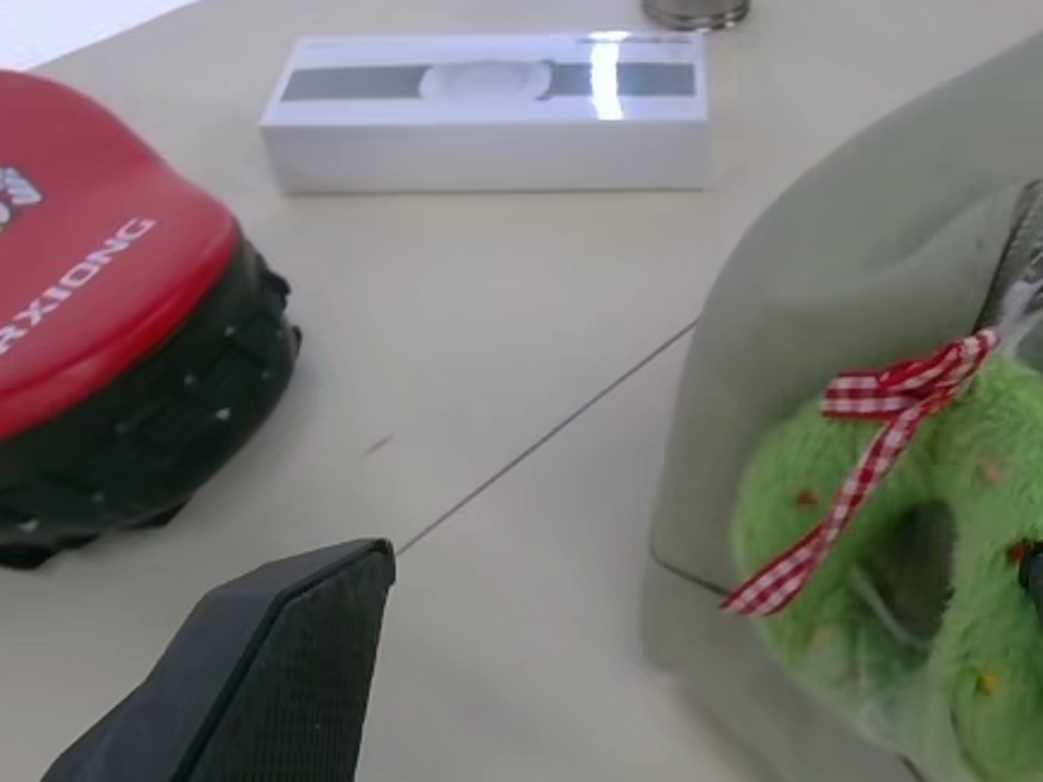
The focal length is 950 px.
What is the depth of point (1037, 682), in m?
0.115
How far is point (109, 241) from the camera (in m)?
0.284
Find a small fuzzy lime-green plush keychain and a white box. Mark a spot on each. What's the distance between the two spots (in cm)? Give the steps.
Small fuzzy lime-green plush keychain: pixel (1013, 456), depth ≈ 11.9 cm
White box: pixel (490, 89), depth ≈ 40.2 cm
Offset across the image ≈ 20.3 cm
Depth offset = 40.2 - 11.9 = 28.3 cm
Straight-line distance = sqrt(offset across the image^2 + depth offset^2) = sqrt(20.3^2 + 28.3^2) = 34.8 cm
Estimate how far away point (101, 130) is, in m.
0.331
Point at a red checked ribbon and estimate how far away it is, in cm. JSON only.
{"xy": [905, 394], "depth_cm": 12.3}
